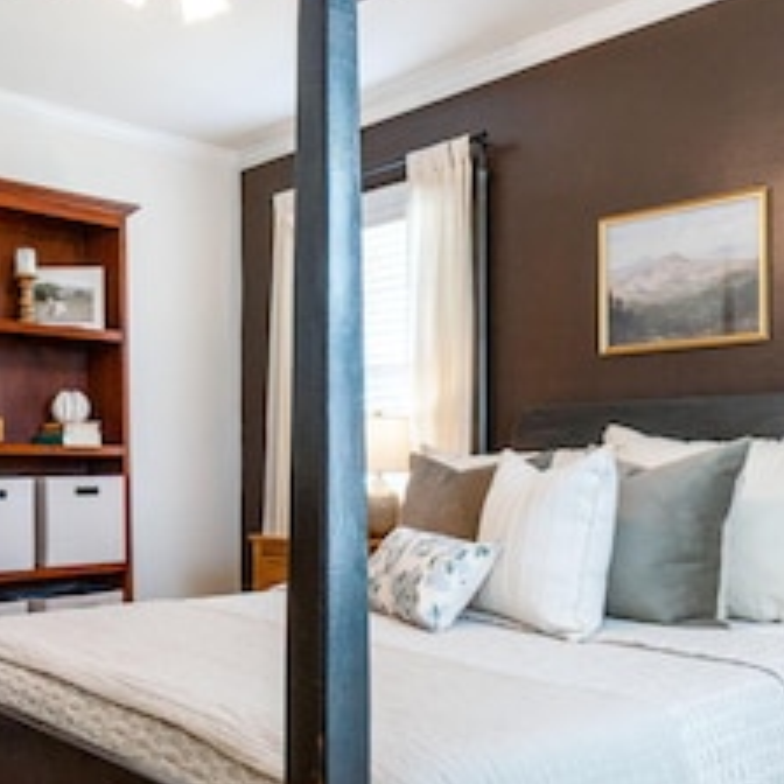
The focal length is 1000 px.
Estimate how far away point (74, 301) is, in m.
4.105
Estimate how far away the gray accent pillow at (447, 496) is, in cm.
273.3
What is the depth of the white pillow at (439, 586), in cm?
237.5
